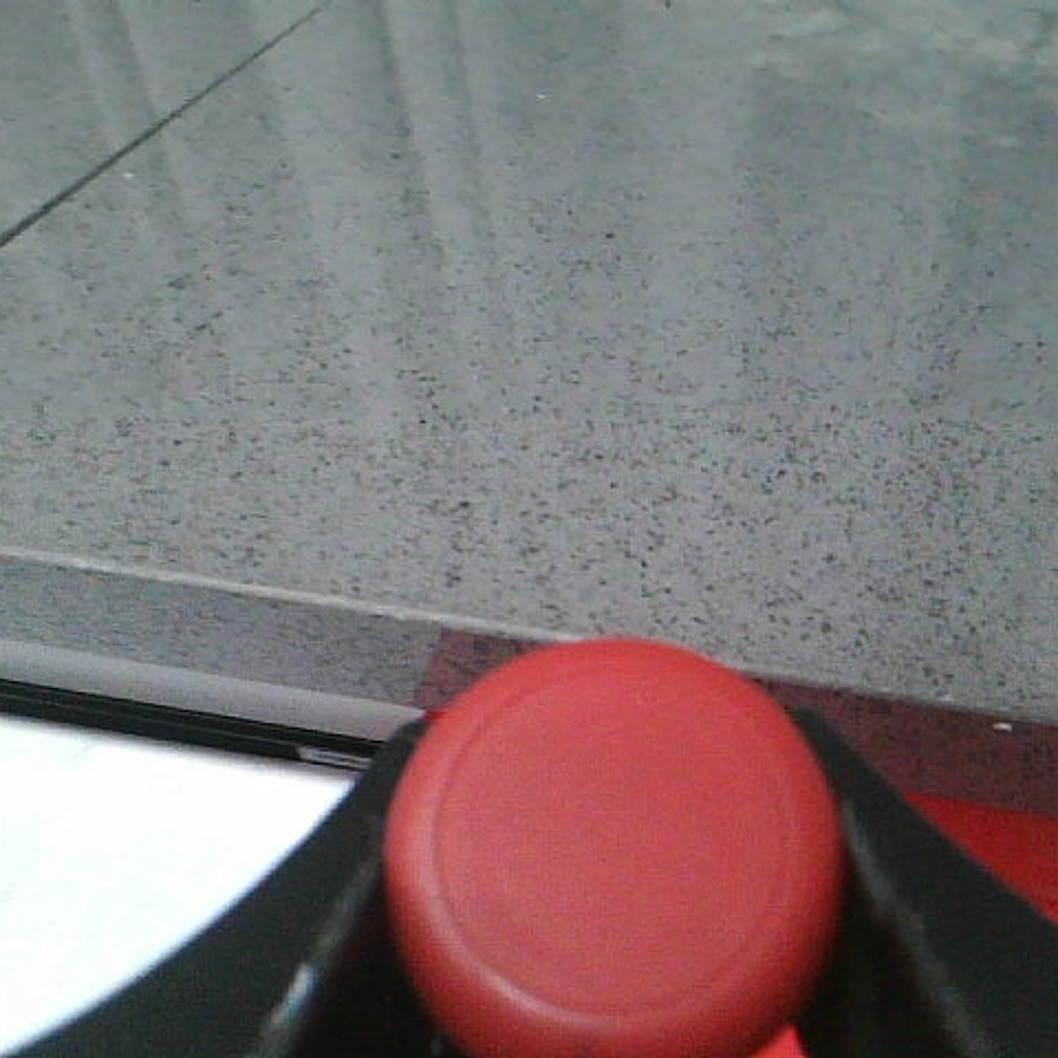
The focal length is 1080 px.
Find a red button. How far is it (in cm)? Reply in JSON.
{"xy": [613, 836], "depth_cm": 8.5}
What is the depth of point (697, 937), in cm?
8.0
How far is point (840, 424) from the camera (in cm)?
34.6
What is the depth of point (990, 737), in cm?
26.5
